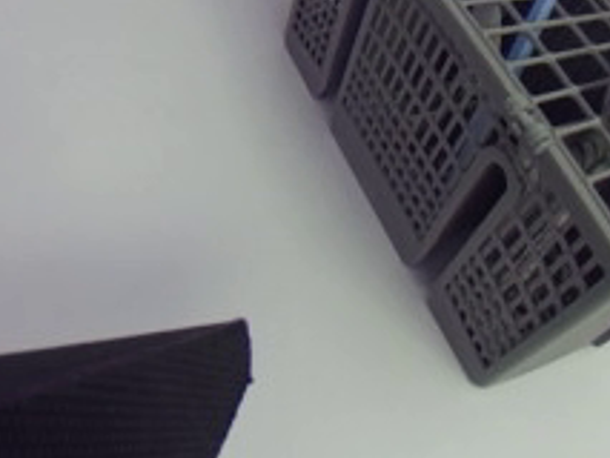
Is the spot at 451,72 more remote from the camera than the spot at 250,141? (yes/no)
No
Along the viewing direction, how far away is the spot at 594,430, in inches? Round it.
10
closer to camera: the spot at 594,339 or the spot at 216,58?
spot at 594,339
How far back from the lens is the spot at 279,236, in inches? Round it.
11
Estimate depth: the spot at 47,176. [inches] Round it.
11
